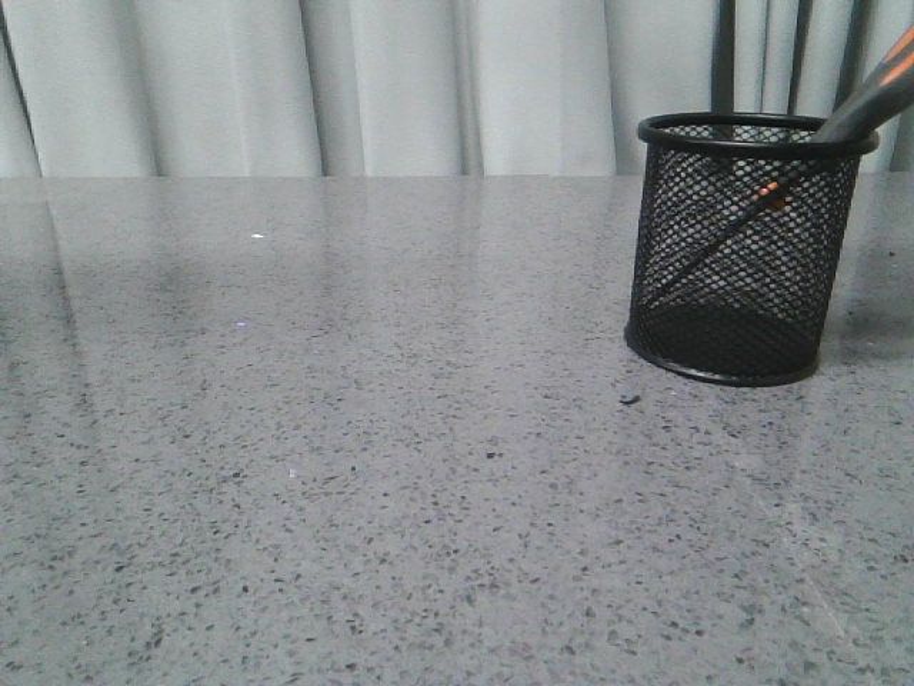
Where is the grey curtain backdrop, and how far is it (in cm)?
(89, 87), 63.7 cm
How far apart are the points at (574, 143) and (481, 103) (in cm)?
9.7
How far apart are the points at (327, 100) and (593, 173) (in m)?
0.270
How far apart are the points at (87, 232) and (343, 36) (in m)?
0.313
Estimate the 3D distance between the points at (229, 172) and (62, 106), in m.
0.154
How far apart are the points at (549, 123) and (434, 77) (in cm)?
11.3
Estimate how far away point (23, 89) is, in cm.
64.8
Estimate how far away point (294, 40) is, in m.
0.632
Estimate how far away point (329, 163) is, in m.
0.713
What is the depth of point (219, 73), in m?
0.682
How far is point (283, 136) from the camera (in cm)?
65.6
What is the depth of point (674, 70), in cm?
67.1
